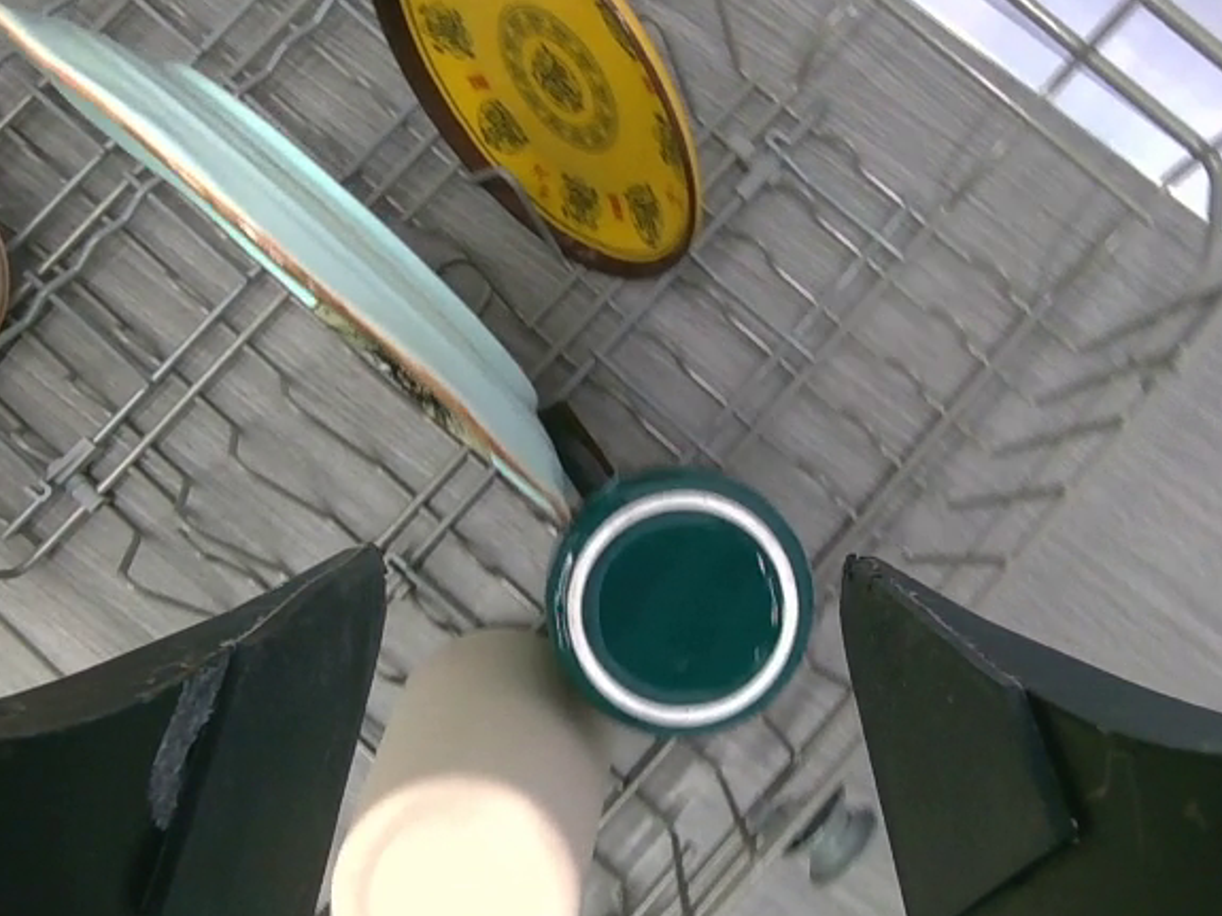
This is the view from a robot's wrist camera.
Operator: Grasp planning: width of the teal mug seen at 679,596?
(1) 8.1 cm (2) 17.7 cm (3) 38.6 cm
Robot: 1
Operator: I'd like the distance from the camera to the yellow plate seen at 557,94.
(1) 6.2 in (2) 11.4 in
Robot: 2
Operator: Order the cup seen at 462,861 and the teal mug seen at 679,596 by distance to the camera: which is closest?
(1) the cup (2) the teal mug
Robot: 1
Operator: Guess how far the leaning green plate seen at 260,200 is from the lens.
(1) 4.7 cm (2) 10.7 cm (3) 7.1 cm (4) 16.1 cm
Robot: 4
